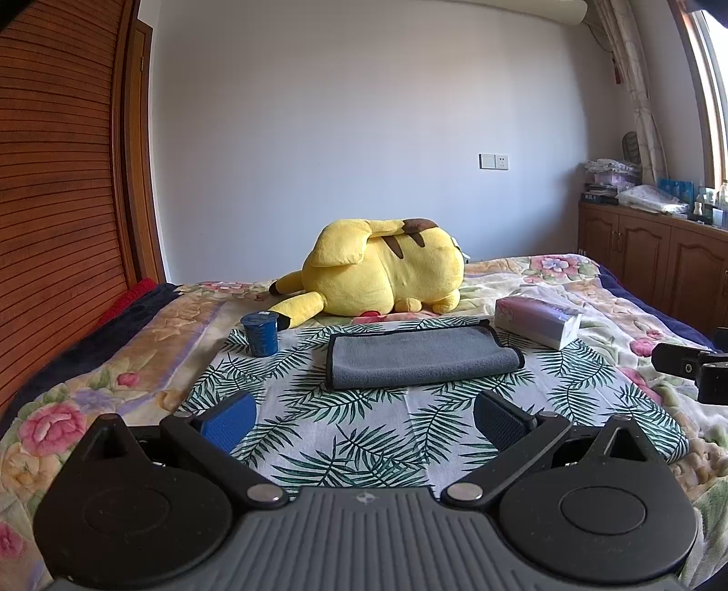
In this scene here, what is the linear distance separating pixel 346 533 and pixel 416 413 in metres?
0.368

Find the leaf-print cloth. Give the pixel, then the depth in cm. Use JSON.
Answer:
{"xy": [364, 437], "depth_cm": 36.5}

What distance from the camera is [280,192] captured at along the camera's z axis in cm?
163.6

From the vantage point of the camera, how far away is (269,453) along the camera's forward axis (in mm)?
328

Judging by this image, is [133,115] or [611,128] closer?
[133,115]

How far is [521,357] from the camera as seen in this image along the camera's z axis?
46.0cm

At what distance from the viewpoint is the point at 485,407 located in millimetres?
125

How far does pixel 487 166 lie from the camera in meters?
1.599

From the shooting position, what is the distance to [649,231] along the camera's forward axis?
1.099 m

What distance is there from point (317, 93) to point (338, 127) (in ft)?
0.749

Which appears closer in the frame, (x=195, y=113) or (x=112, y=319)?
(x=112, y=319)

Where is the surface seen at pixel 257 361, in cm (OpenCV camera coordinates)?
(-18.6, 7.8, 54.9)

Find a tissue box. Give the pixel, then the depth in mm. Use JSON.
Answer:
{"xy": [537, 321], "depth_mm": 543}

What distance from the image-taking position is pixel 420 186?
1.643 meters

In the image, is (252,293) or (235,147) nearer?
(252,293)

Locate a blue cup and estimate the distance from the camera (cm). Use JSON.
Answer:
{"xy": [260, 334], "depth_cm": 54.5}

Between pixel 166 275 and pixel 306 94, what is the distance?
1.293 m

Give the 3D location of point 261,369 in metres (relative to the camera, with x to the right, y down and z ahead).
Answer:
(-0.171, 0.087, 0.523)

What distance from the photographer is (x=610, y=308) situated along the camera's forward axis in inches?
28.07

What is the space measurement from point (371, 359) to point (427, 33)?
5.893 ft
